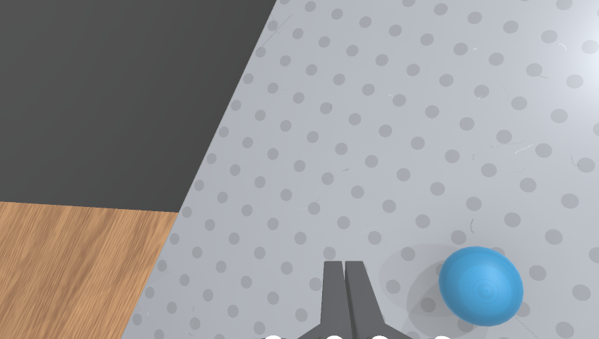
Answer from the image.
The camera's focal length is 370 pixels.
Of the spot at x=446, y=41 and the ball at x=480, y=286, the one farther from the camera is the spot at x=446, y=41.
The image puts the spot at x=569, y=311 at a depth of 20.6 cm.
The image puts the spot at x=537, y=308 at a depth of 21.1 cm.
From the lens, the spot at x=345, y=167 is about 25.5 cm away.
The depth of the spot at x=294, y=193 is 26.4 cm.
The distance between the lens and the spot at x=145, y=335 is 28.2 cm.
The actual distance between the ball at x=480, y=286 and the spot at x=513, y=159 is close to 8.6 cm.
